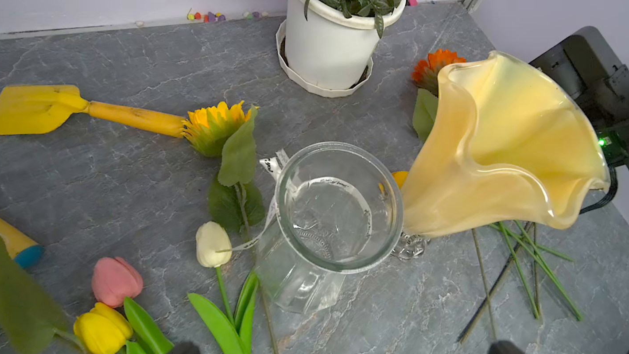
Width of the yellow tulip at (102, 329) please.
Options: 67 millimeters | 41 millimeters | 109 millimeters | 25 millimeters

41 millimeters

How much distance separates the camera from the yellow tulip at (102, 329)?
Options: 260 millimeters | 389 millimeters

260 millimeters

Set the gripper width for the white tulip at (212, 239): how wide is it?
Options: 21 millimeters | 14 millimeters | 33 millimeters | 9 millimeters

33 millimeters

